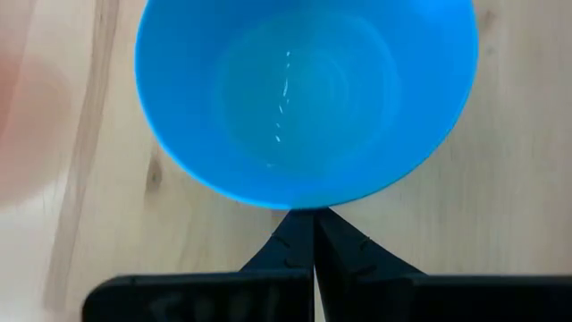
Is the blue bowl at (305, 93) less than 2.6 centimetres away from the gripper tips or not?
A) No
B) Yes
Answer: A)
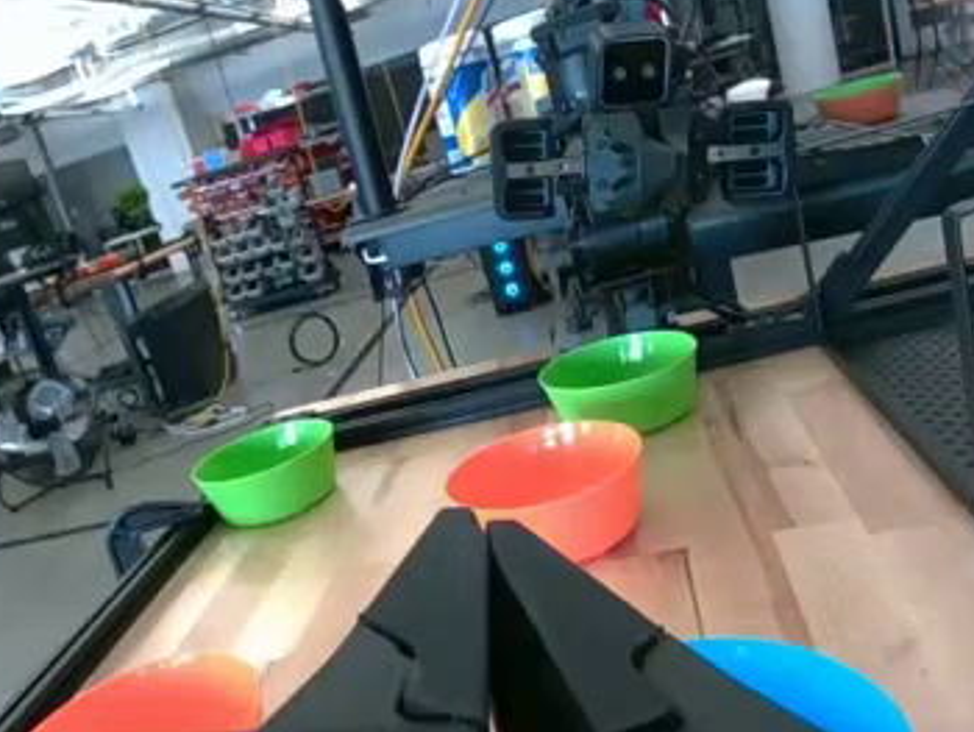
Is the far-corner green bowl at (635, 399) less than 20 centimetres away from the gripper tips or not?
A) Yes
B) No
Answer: B)
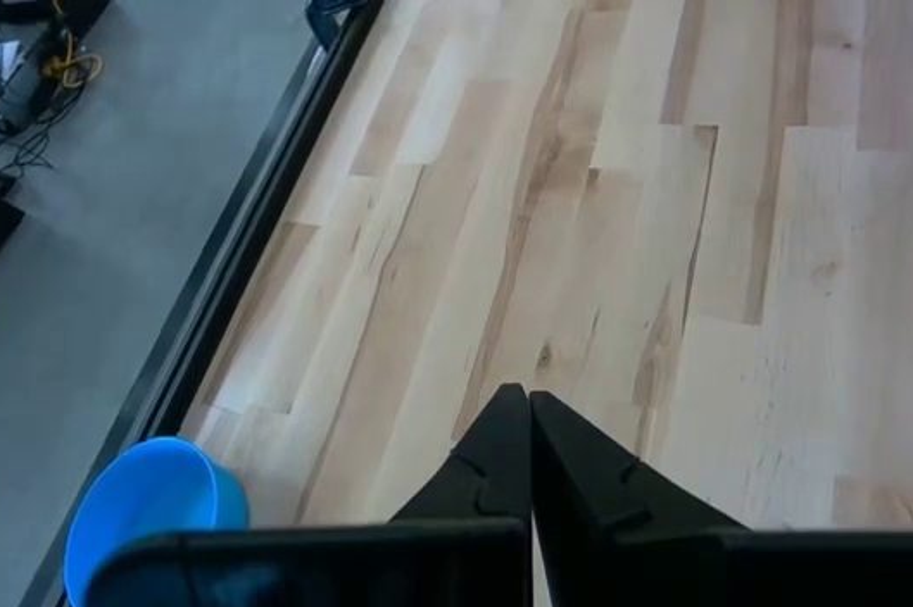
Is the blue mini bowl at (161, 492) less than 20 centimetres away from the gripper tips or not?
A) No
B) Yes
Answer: A)
